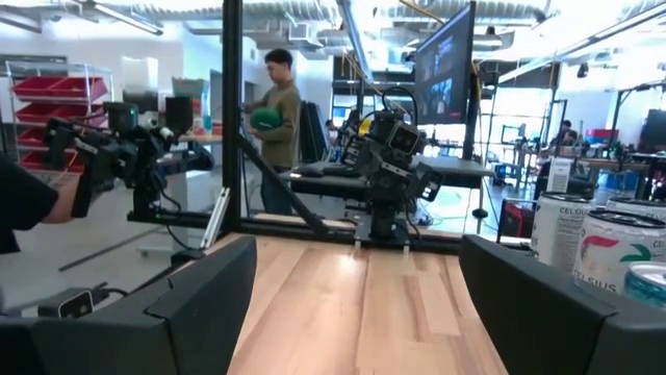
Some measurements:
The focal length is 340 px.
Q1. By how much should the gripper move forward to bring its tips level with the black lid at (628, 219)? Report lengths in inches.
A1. 6.7 in from the fingertips.

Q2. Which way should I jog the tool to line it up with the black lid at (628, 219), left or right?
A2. Easy: right.

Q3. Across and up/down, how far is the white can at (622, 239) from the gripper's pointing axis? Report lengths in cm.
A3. Shift 23.3 cm right and 8.1 cm down.

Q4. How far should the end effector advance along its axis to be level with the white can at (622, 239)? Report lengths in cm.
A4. 15.3 cm from the fingertips.

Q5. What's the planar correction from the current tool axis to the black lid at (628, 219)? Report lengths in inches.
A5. You'd move 9.8 in right and 2.8 in down.

